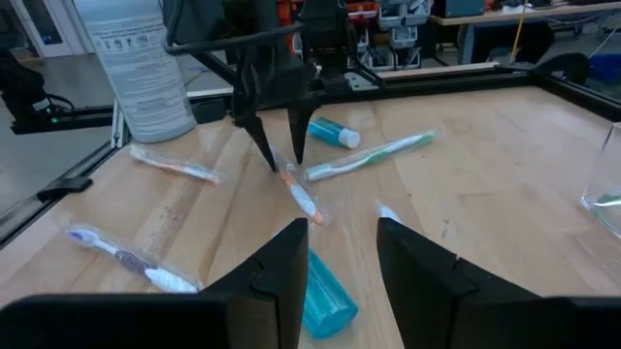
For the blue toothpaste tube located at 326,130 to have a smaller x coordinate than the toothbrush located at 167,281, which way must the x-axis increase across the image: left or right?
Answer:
Left.
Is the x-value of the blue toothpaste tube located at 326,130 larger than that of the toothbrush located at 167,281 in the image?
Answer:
Yes.
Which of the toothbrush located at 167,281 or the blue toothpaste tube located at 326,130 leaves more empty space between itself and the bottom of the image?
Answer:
The blue toothpaste tube.
